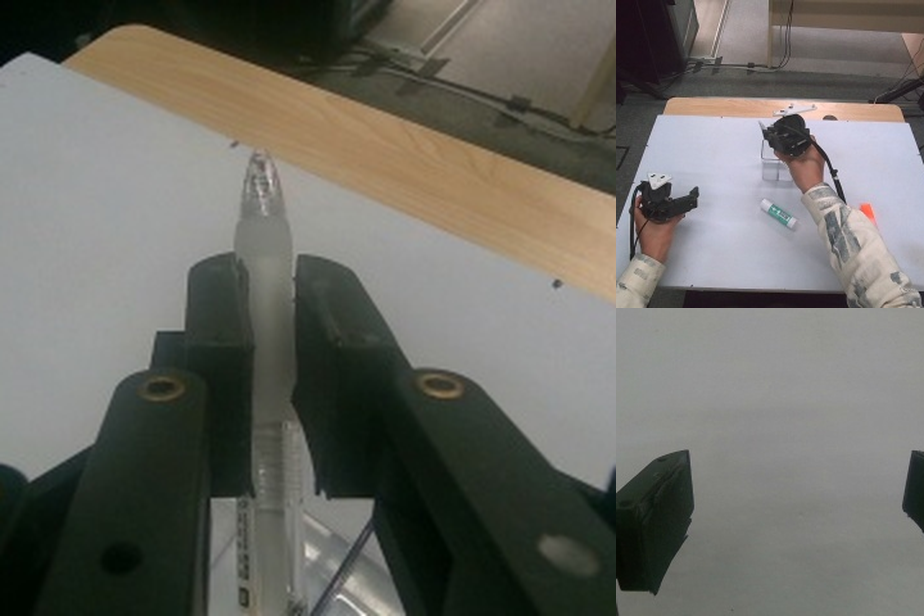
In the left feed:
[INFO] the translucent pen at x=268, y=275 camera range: 103 mm
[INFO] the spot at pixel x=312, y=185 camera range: 330 mm
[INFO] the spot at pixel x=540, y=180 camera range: 373 mm
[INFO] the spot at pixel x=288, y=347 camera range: 100 mm
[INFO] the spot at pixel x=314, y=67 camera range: 1551 mm
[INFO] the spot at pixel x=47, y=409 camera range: 239 mm
